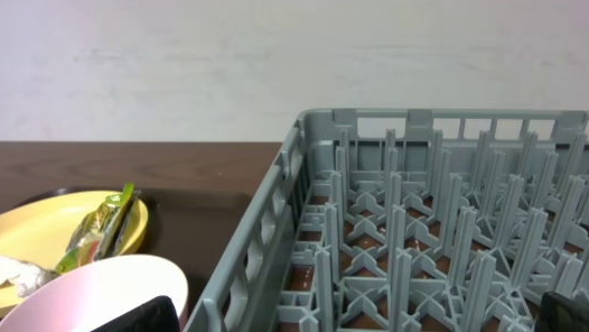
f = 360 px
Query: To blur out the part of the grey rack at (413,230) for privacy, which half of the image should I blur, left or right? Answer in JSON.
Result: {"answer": "right"}
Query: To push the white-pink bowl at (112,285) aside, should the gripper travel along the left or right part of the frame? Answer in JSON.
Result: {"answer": "left"}
